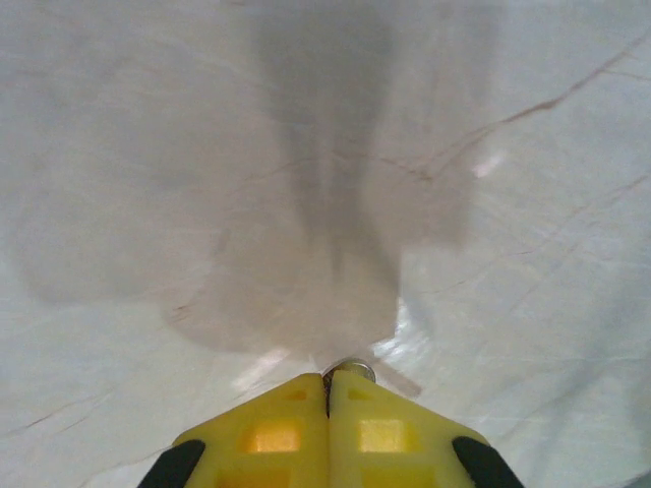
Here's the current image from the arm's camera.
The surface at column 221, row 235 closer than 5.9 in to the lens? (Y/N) Y.
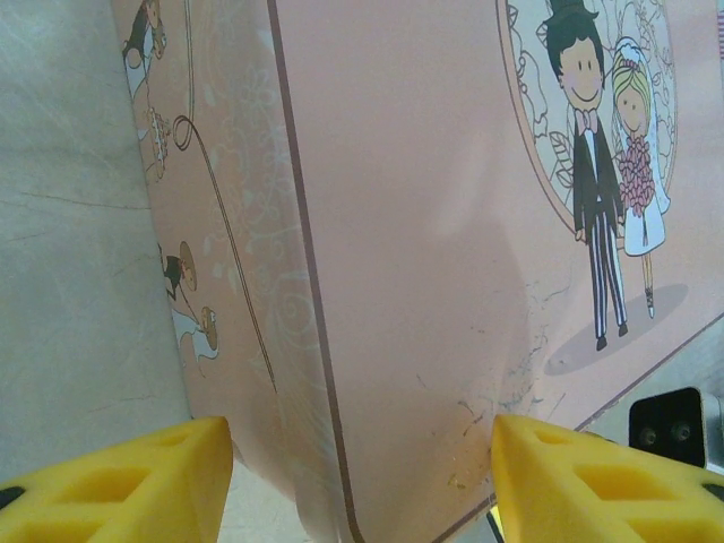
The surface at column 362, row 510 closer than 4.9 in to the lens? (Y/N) Y.
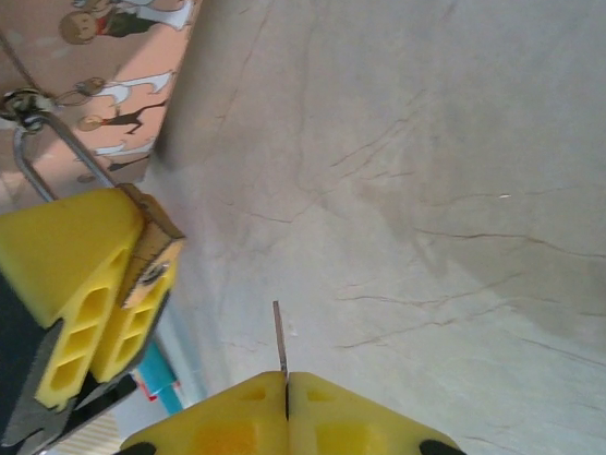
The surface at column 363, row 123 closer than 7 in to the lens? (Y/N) Y.
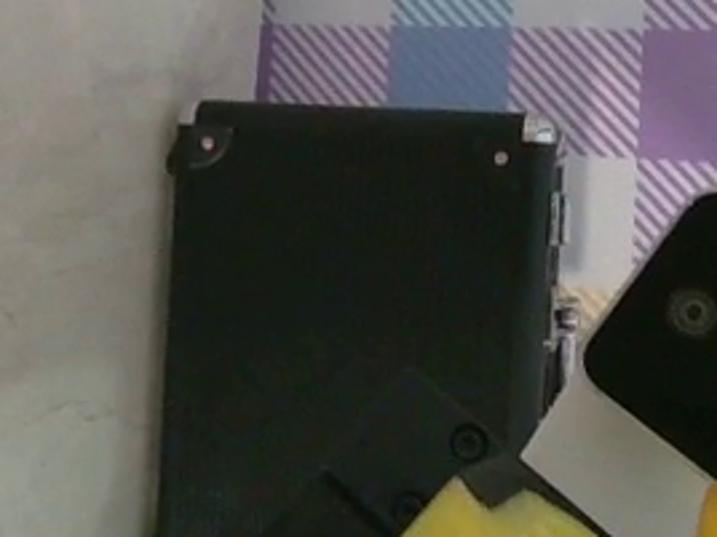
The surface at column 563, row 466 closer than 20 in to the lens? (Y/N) Y.
